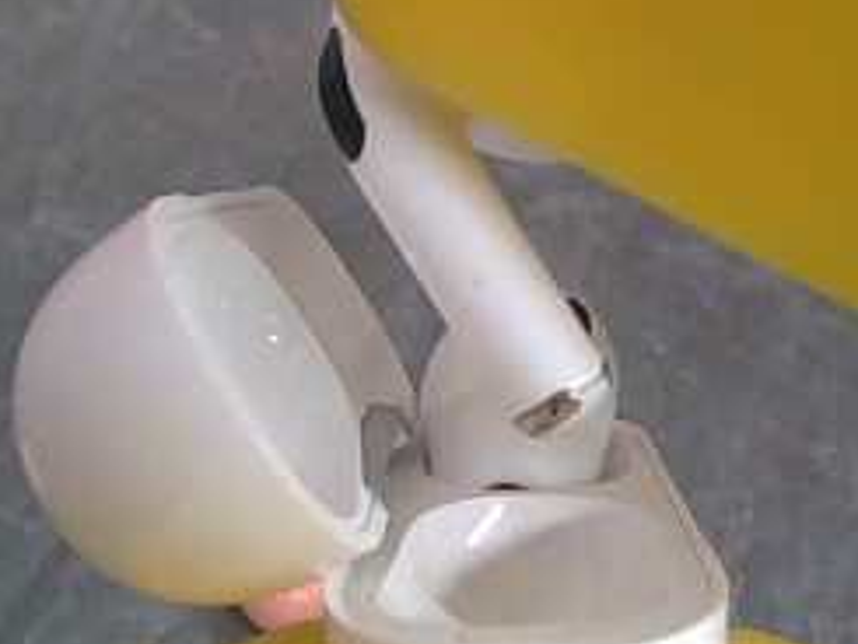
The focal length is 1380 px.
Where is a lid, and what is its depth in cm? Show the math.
Position in the image: (215, 397)
Opposite edges: (120, 232), (296, 582)
Span in pixels = sqrt((296 - 120)^2 + (582 - 232)^2) = 392 px
Physical span ≈ 1.9 cm
Depth = focal length * physical span / span in pixels = 1380 * 1.9 / 392 = 6.7 cm
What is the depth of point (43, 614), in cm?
32.9
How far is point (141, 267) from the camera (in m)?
0.066
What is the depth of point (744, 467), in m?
0.476
